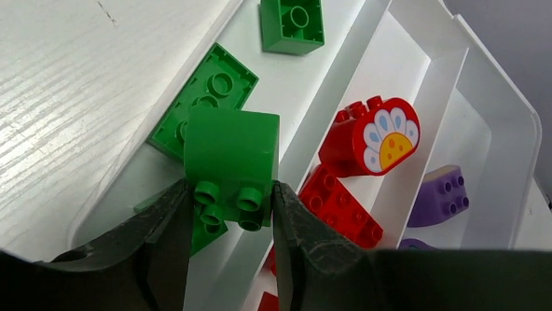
### To push the purple lego at (441, 201) aside, should the gripper travel along the left or right part of the frame?
right

### Facing the camera, which way do I nudge the small square green lego at (289, 10) so it gets nearer the purple lego at (441, 201), my left or right?
left

### If you slide a card upward over the picture from the bottom, which of the purple lego at (441, 201) or the small square green lego at (289, 10) disappears sooner?
the purple lego

